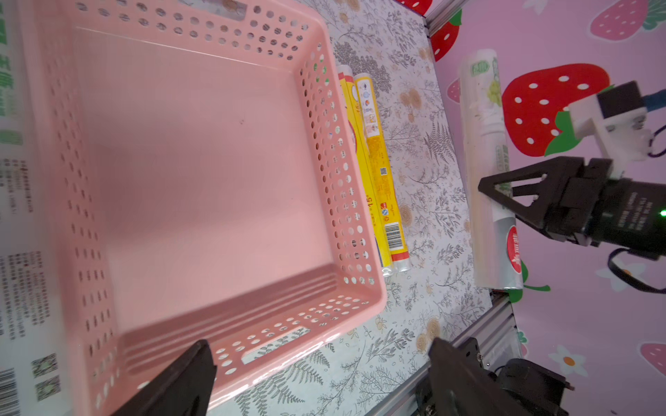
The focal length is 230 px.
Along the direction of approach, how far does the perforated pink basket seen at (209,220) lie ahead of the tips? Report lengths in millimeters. 163 millimeters
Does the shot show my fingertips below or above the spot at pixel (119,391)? Above
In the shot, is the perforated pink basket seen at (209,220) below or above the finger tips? Above
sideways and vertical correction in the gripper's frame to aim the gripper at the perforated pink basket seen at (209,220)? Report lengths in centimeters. Left 12.7 centimeters and down 3.3 centimeters
